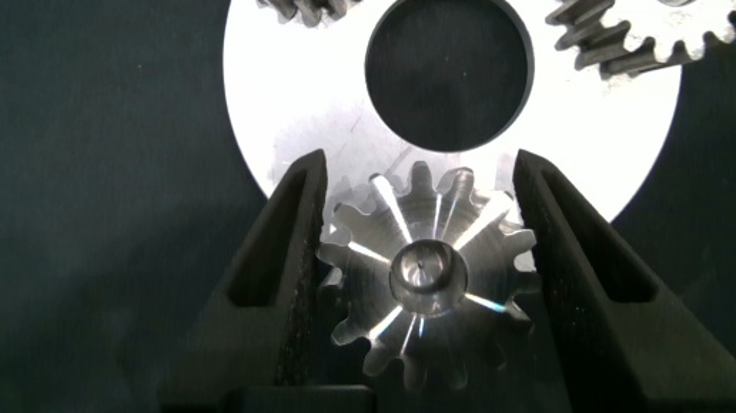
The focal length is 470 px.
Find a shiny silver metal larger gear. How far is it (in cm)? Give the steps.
Pixel: (430, 257)
Edges: (412, 166), (450, 387)
Apparent size = √((450 - 412)² + (387 - 166)²) = 224 px
Physical size ≈ 4.7 cm
Distance = focal length · physical size / apparent size = 470 · 4.7 / 224 = 9.9 cm
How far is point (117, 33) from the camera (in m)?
0.146
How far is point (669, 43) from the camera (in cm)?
10.8
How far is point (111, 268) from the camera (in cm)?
15.5
